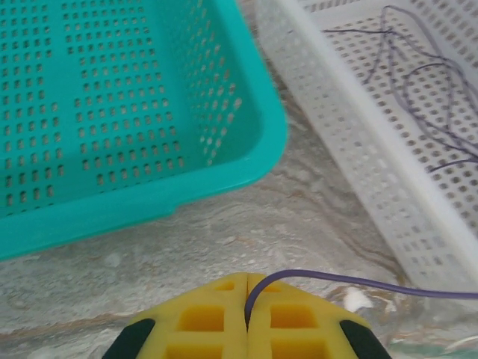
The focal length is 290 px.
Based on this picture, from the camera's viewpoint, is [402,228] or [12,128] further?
[12,128]

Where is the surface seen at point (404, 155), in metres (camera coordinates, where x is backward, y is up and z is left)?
(-0.143, 0.012, -0.079)

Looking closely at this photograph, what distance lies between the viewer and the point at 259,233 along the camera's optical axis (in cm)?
22.7

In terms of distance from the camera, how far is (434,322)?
0.216 meters

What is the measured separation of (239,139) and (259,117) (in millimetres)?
26

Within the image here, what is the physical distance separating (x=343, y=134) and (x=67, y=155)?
209mm

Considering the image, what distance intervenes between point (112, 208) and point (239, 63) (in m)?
0.097

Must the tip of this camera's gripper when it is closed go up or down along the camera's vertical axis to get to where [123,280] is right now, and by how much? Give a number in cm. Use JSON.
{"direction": "down", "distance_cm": 3.4}

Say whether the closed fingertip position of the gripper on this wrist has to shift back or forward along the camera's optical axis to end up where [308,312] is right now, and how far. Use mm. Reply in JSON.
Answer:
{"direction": "back", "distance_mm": 24}

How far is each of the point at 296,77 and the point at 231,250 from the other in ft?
0.483

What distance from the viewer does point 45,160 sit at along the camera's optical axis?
0.225 metres

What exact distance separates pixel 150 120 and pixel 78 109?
61 millimetres

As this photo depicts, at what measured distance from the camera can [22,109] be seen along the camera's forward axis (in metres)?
0.240

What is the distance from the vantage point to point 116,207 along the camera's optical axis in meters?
0.116

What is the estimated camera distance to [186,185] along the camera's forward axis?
12.4cm

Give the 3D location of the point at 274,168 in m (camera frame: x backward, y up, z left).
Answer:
(-0.251, 0.010, -0.027)

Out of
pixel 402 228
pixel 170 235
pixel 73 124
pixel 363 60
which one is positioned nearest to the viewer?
pixel 402 228

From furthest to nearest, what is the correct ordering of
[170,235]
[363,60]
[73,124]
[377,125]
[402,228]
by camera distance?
[363,60] → [73,124] → [170,235] → [402,228] → [377,125]

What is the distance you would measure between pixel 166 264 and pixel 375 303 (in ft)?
0.515

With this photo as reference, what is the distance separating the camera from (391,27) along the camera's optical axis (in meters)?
0.332

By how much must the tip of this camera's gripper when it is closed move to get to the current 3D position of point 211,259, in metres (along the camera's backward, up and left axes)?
(-0.122, -0.023, 0.024)

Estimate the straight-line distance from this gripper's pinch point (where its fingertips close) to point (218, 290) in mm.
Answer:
17

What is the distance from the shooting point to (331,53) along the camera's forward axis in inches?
6.47

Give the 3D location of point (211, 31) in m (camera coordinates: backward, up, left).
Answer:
(-0.183, 0.093, 0.020)

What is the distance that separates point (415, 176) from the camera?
5.48 inches

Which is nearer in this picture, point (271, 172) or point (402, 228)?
point (402, 228)

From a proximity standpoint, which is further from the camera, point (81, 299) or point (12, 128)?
point (12, 128)
